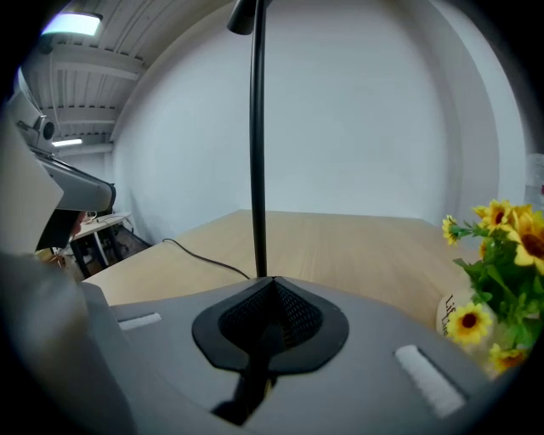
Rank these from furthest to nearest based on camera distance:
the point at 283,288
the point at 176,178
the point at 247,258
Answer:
the point at 176,178, the point at 247,258, the point at 283,288

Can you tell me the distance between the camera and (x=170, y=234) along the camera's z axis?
114.7 centimetres

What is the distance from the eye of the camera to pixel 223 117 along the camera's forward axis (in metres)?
0.626

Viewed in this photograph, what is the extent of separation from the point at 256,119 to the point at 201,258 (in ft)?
0.951

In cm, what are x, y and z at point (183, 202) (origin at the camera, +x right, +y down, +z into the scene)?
(-74.4, -9.7, 92.7)

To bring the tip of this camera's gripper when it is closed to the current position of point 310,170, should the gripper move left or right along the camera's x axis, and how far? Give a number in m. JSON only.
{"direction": "right", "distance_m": 0.174}

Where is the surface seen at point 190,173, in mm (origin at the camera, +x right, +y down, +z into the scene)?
(-604, -297, 819)

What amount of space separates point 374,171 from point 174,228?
5.185 feet

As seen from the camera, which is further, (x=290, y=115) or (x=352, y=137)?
(x=290, y=115)

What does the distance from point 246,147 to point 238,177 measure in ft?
0.563

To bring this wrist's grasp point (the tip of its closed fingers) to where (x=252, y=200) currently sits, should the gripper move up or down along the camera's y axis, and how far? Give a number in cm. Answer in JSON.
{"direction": "up", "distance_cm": 6.6}

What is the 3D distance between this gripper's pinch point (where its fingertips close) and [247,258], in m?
0.176

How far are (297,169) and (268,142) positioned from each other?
203 mm

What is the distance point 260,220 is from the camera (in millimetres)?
113

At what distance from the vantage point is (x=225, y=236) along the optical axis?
38.2cm

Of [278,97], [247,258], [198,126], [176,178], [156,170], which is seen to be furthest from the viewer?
[156,170]

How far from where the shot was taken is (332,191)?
542mm

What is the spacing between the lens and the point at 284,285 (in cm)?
9.1

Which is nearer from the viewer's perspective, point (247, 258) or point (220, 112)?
point (247, 258)

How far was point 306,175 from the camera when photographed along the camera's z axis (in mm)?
564

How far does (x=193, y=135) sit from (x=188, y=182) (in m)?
0.342

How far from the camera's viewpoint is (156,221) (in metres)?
1.231

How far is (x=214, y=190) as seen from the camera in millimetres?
771

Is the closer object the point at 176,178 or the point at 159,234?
the point at 176,178

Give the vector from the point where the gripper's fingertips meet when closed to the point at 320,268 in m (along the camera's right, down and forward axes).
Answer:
(0.097, 0.051, 0.120)

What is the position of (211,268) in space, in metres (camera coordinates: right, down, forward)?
(-0.124, 0.109, 0.230)

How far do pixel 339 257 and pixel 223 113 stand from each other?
0.900m
